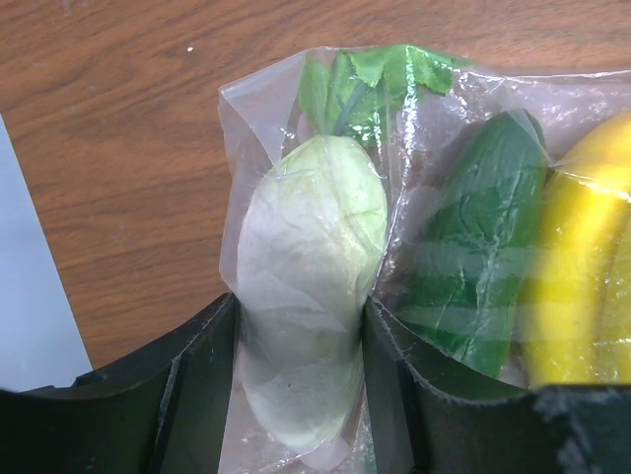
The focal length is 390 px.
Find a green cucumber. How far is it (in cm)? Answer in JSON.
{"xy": [474, 266], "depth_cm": 14.0}
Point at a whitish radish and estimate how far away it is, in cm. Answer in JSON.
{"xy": [312, 227], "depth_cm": 12.4}
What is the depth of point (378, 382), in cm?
10.6
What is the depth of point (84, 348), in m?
0.207
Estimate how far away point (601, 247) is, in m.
0.132
